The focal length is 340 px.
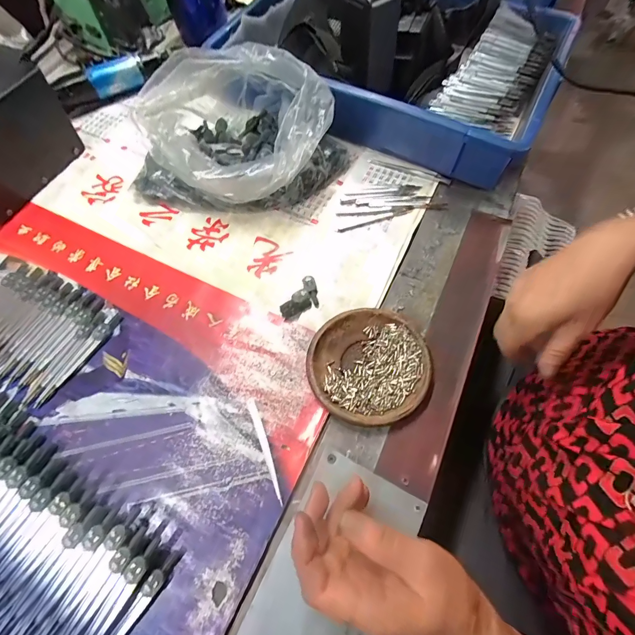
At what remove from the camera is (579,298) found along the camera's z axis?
0.287 meters

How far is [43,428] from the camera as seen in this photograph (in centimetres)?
32.7

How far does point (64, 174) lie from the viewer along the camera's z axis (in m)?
0.456

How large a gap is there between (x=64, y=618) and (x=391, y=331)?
13.77 inches

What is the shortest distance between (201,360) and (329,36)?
1.412 ft

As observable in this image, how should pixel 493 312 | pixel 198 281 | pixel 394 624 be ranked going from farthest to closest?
pixel 493 312 > pixel 198 281 > pixel 394 624

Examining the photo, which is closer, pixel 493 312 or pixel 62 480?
pixel 62 480

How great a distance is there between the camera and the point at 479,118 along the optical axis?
1.542 ft

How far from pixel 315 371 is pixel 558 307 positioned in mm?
219

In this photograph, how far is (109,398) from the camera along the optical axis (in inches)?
13.30

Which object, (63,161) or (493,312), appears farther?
(493,312)

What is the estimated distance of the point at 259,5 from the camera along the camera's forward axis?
0.503m

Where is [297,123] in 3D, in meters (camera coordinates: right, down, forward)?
(-0.023, -0.216, 0.385)

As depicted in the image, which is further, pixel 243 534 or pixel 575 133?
pixel 575 133

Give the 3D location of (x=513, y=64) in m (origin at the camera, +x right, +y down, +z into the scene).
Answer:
(0.270, -0.349, 0.475)

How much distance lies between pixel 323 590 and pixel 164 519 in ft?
0.527

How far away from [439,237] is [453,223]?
0.029 meters

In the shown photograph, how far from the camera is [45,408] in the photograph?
0.335 meters

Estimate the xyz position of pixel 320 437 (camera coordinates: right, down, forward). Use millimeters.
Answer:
(3, 111, 318)

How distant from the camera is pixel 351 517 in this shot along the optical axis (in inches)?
9.08

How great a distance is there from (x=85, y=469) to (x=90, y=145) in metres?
0.424

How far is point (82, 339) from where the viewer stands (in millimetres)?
355

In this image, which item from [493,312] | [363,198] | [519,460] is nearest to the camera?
[519,460]
